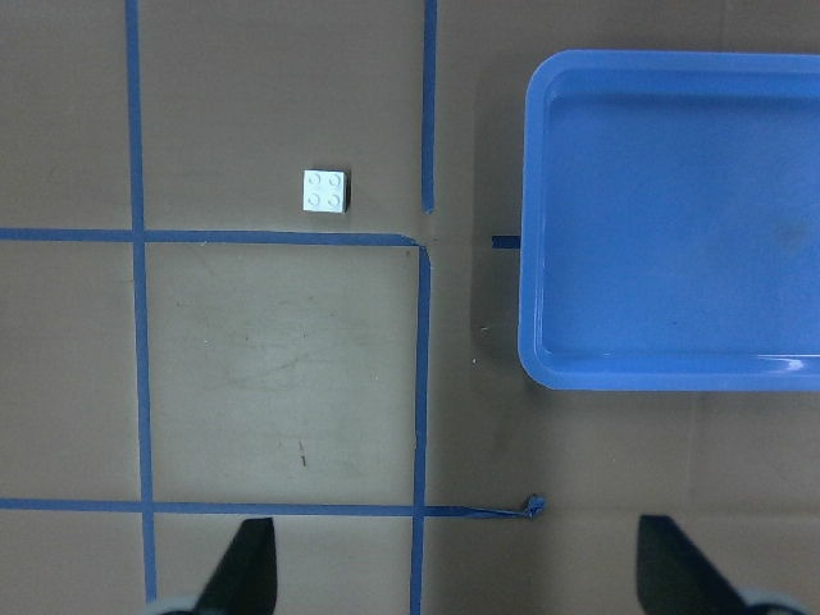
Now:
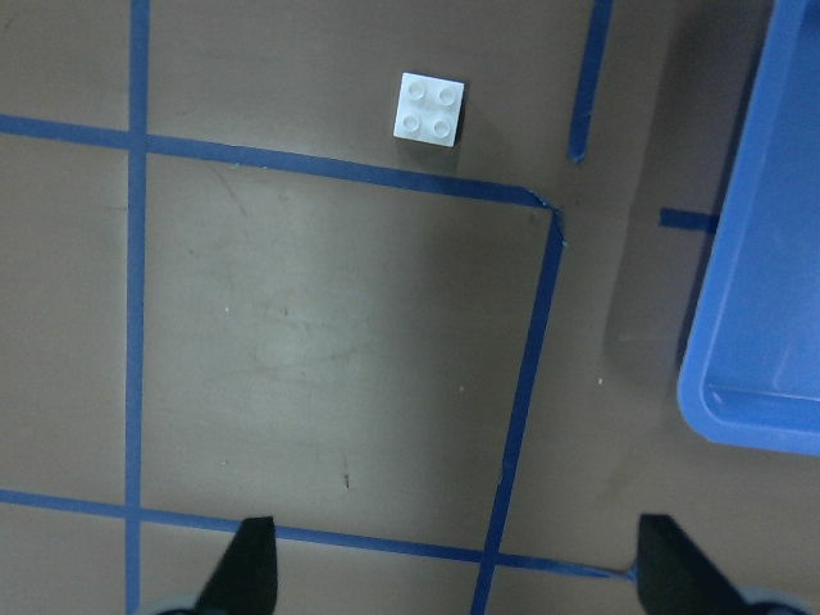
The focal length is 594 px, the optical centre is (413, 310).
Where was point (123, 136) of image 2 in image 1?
[129, 233]
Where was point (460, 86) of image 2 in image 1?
[341, 174]
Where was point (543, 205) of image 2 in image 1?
[412, 244]
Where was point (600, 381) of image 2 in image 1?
[474, 361]
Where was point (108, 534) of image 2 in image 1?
[128, 527]
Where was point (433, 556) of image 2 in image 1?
[376, 515]
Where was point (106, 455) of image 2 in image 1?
[126, 462]
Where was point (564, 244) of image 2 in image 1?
[430, 268]
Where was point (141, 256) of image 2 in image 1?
[144, 311]
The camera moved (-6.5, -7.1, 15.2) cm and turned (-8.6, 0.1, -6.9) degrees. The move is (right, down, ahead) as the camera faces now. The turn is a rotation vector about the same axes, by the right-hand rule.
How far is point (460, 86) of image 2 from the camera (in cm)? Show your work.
Match in image 1: (341, 174)
Lens distortion: small
Without the rotation = (341, 174) rotated by (8.6, -0.1, 6.9) degrees = (360, 68)
Shift in x = 360 - 460 = -100 px
Pixels from centre = 360 - 413 = -53 px
Depth = (focal length * move right - pixels from centre * move ahead) / shift = (594 * (-6.5) - (-53) * 15.2) / (-100) = (-3861 - (-805.6)) / (-100) = -3055.4 / (-100) = 30.6 cm
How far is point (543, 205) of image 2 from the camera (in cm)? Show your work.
Match in image 1: (412, 244)
Lens distortion: small
Without the rotation = (412, 244) rotated by (8.6, -0.1, 6.9) degrees = (425, 152)
Shift in x = 425 - 543 = -118 px
Pixels from centre = 425 - 413 = 12 px
Depth = (focal length * move right - pixels from centre * move ahead) / shift = (594 * (-6.5) - 12 * 15.2) / (-118) = (-3861 - 182.4) / (-118) = -4043.4 / (-118) = 34.3 cm
